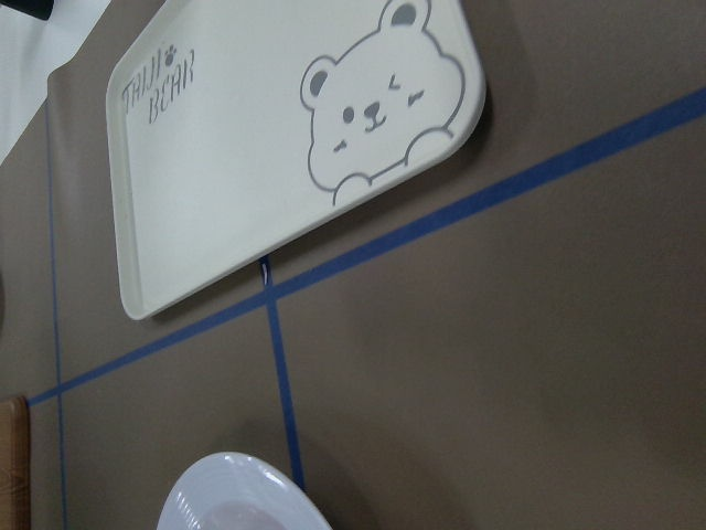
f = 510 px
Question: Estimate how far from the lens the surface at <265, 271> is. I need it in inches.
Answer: 14.0 in

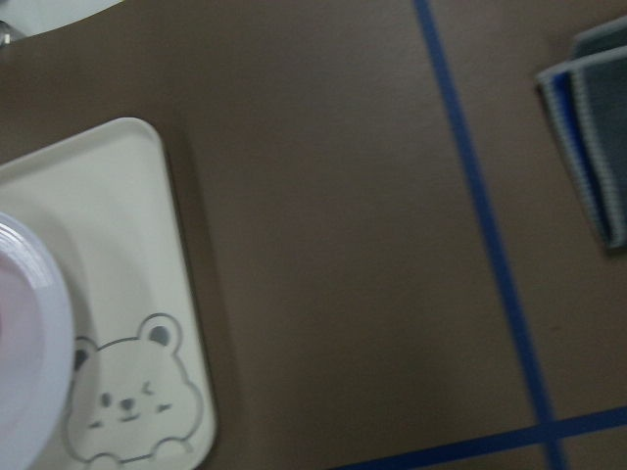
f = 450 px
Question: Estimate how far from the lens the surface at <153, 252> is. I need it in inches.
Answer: 13.5 in

